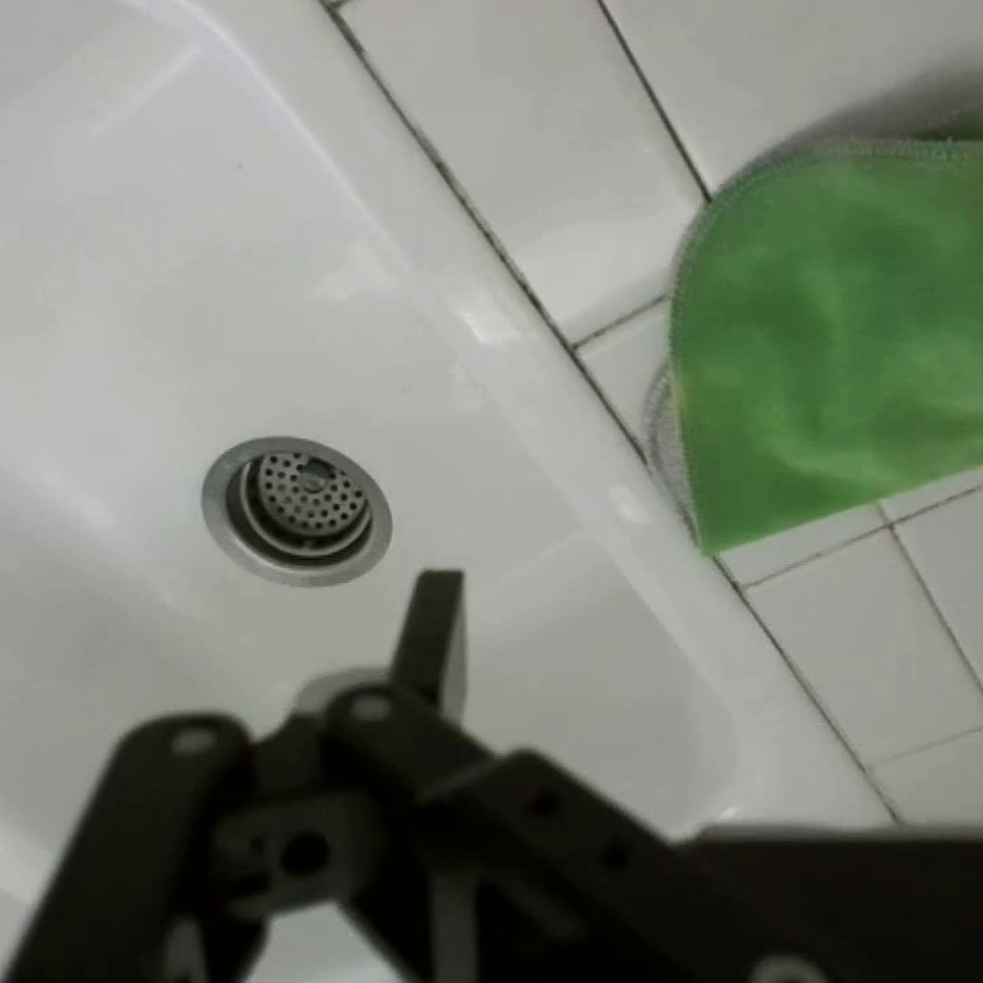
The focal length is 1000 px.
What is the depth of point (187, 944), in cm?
8.3
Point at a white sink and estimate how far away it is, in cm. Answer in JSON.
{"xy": [12, 357], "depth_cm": 52.2}
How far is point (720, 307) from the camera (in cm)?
28.0
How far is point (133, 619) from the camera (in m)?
0.608
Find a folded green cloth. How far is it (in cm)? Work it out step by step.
Location: (874, 342)
Edges: (790, 152), (902, 492)
Apparent span = sqrt((902 - 790)^2 + (492 - 152)^2) = 358 px
Actual span: about 10.5 cm
Distance from the camera = focal length * actual span / apparent span = 1000 * 10.5 / 358 = 29.3 cm
